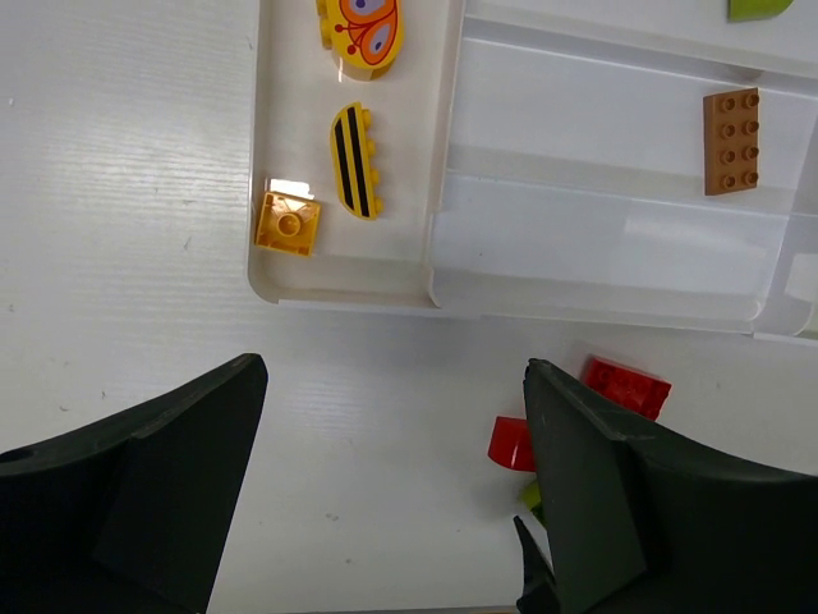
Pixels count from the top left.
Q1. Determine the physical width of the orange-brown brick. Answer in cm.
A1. 3.5cm.

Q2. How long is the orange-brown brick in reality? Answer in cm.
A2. 6.1cm.

